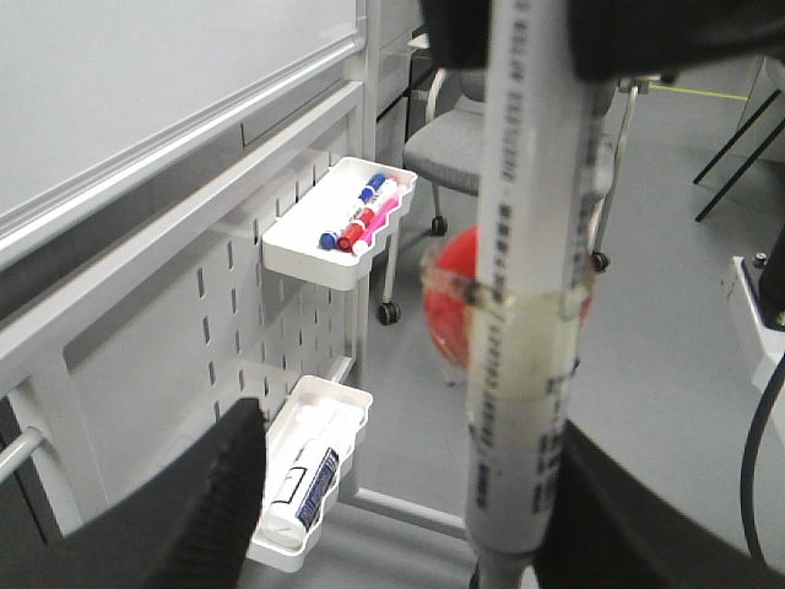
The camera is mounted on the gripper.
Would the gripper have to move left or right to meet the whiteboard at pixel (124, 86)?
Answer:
Left for the whiteboard at pixel (124, 86).
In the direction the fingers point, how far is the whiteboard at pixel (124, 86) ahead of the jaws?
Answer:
About 0.224 m, forward only.
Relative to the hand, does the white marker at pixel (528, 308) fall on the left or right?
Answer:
I'm going with right.
